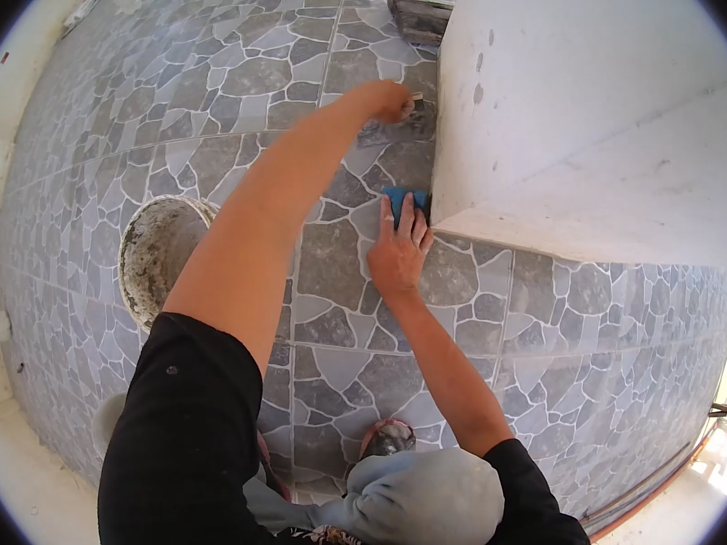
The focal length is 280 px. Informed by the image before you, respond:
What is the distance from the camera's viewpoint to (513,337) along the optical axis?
494 mm

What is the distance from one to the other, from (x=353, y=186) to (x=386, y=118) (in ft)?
0.511

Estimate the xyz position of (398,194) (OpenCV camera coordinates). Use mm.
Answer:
(57, -130, 453)

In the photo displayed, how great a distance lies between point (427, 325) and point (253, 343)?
0.953 feet

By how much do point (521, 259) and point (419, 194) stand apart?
0.797ft

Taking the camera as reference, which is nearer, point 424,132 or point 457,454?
point 457,454

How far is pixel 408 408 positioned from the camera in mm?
501

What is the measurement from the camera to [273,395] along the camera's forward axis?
1.656 feet

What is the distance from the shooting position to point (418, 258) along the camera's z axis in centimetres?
45.7

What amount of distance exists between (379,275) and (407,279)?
0.046 meters

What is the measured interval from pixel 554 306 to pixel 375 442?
0.459 m

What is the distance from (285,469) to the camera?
0.512 metres

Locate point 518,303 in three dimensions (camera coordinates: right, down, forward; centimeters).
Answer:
(30.6, 6.0, 49.2)

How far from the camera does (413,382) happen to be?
0.498 metres

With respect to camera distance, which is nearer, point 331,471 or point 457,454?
point 457,454

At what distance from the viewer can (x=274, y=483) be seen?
1.455ft

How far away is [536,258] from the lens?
1.611 feet

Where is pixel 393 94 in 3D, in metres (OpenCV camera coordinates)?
(0.044, -0.258, 0.347)

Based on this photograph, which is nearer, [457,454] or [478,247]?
[457,454]

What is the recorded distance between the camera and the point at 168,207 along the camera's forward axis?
34.7 centimetres

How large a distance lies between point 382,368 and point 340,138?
398 millimetres
